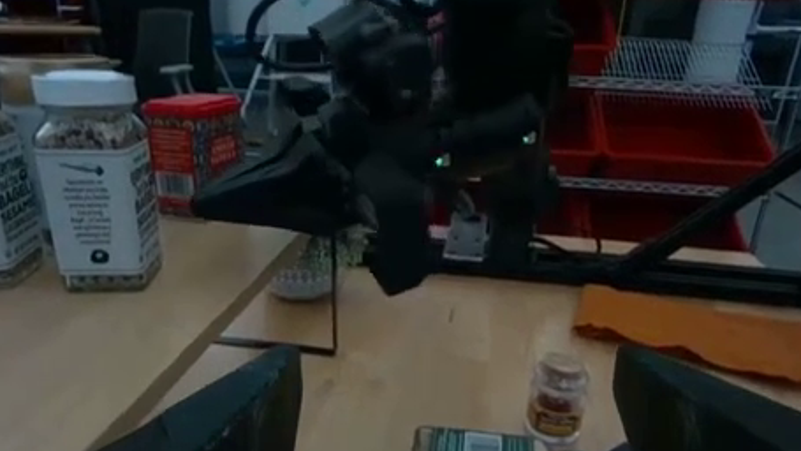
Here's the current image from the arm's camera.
Operator: I'm aiming for the barcode label seen at <481, 443>: left or right from here?
(A) right (B) left
Robot: (A) right
Operator: What is the depth value of the barcode label seen at <481, 443>?
(A) 0.200 m (B) 0.064 m (C) 0.354 m (D) 0.113 m
Robot: (C) 0.354 m
Operator: How much higher or lower than the tool line is the barcode label seen at <481, 443>, as seen by the wrist camera?
(A) 0.166 m up (B) 0.166 m down
Robot: (B) 0.166 m down
